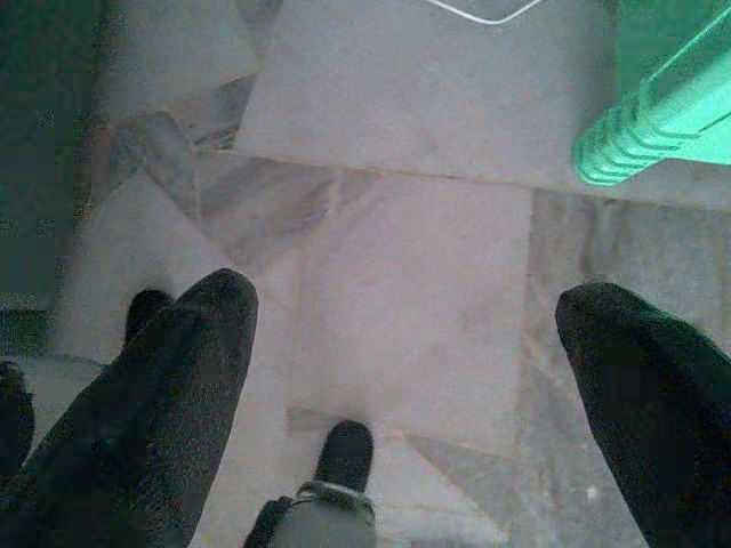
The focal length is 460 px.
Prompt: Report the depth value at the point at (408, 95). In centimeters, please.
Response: Its depth is about 66.9 cm.

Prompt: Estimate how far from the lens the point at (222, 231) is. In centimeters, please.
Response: 67.3 cm or so.

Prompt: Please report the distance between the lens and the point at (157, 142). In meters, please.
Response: I'd say 0.689 m.

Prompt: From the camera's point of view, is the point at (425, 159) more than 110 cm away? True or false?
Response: false

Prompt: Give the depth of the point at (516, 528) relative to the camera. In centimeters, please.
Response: It's roughly 61.9 cm from the lens.

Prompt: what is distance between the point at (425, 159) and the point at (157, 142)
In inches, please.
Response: Somewhere around 15.7 in.

